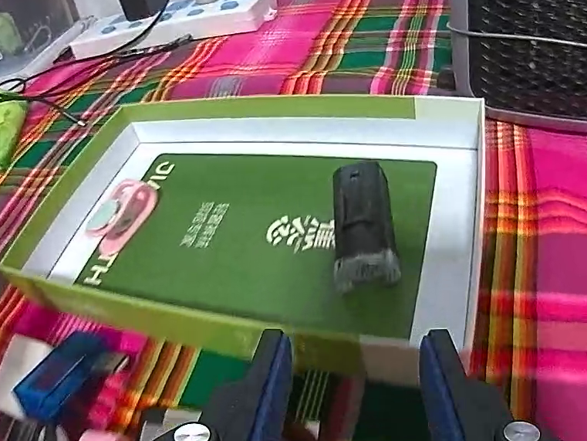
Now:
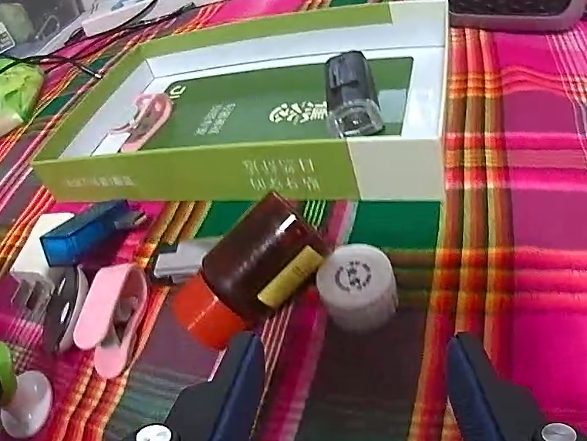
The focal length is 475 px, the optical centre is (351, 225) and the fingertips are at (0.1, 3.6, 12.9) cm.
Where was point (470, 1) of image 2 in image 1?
[510, 97]
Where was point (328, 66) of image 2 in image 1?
[338, 177]
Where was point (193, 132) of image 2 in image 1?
[179, 240]
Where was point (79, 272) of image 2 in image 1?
[59, 430]
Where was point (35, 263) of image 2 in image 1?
[11, 405]
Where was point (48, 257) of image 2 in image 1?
[24, 404]
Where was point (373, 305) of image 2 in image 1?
out of view
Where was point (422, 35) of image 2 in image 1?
[449, 134]
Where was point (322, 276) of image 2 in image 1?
out of view
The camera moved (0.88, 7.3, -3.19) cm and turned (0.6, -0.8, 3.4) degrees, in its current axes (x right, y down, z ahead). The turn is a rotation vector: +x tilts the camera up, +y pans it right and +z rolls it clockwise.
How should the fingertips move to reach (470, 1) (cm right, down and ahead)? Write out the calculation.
Match in image 1: (510, 97)
Lens distortion: too large to triangulate
Depth ≈ 28.6 cm
Right of the camera ≈ 8.0 cm
Down from the camera ≈ -14.9 cm
Offset = (right, down, depth) − fingertips = (8.0, -14.9, 28.6) − (0.1, 3.6, 12.9) = (7.9, -18.5, 15.7) cm
Between the fingers? no
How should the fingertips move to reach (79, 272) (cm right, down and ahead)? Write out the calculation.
Match in image 1: (59, 430)
Lens distortion: too large to triangulate
Depth ≈ 18.2 cm
Right of the camera ≈ -11.9 cm
Down from the camera ≈ 2.0 cm
Offset = (right, down, depth) − fingertips = (-11.9, 2.0, 18.2) − (0.1, 3.6, 12.9) = (-12.0, -1.6, 5.3) cm
Between the fingers? no
